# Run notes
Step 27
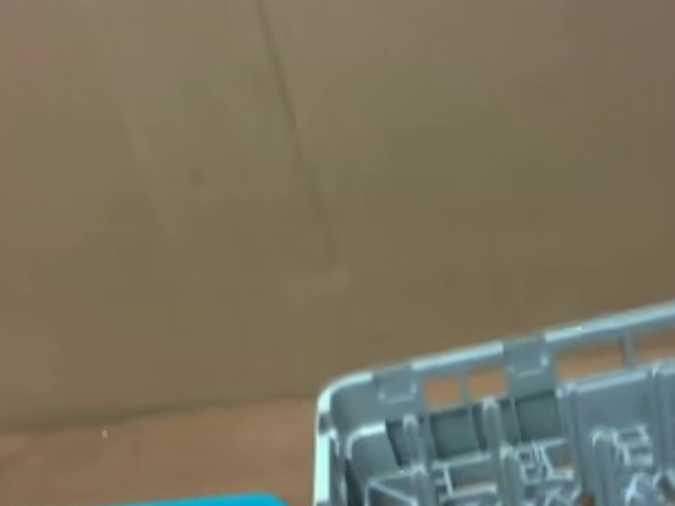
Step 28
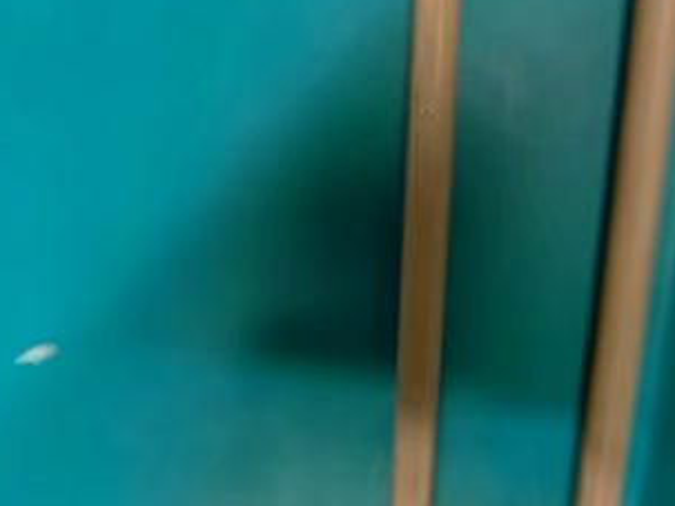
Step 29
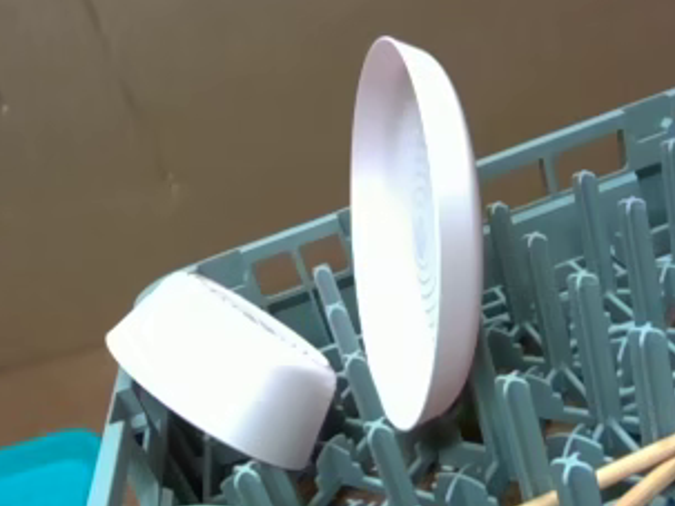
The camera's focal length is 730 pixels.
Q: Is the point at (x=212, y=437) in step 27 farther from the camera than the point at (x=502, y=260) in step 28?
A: yes
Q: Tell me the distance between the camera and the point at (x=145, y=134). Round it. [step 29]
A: 23 inches
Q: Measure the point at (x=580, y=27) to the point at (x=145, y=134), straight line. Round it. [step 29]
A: 13 inches
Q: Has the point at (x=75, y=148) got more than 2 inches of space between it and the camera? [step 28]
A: yes
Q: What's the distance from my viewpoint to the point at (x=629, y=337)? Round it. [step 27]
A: 20 inches
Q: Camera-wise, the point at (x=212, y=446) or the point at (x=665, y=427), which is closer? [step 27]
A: the point at (x=665, y=427)
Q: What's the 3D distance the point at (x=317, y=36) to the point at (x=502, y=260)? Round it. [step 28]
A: 2 inches
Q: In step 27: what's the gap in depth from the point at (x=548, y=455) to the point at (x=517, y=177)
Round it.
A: 3 inches
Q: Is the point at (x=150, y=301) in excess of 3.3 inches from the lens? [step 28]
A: yes
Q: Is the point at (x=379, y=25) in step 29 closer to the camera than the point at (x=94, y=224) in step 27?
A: yes
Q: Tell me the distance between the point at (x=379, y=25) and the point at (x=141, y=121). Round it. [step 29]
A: 8 inches
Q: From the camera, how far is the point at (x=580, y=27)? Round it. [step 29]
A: 22 inches
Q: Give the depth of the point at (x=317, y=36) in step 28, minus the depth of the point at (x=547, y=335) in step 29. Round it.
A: -11 inches
